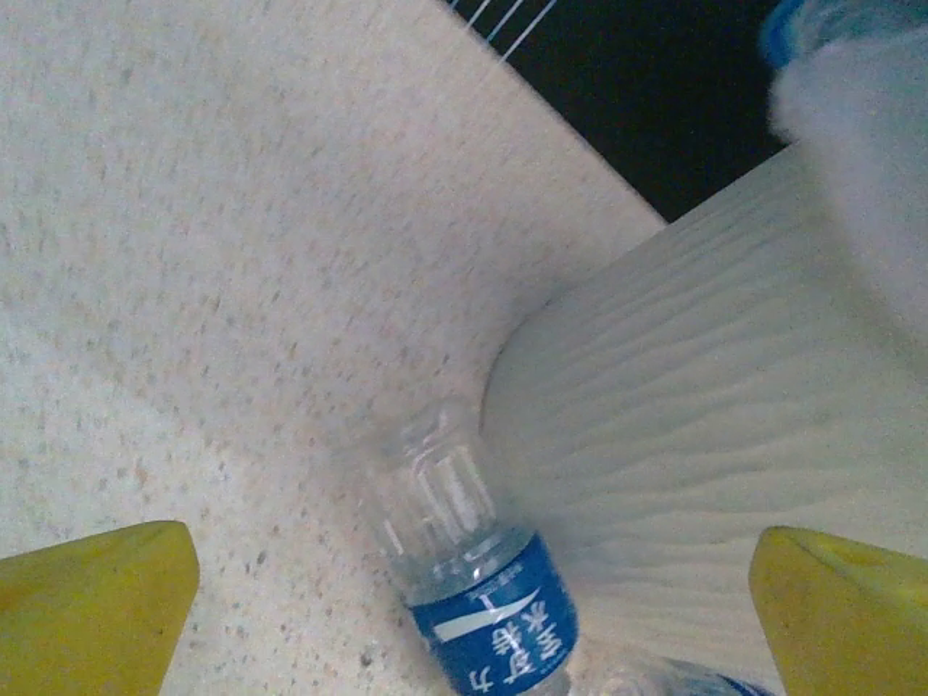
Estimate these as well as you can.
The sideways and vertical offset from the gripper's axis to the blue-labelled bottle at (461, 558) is 0.4 centimetres to the left and 10.5 centimetres down.
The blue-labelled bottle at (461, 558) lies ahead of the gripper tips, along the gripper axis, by 9.5 centimetres.
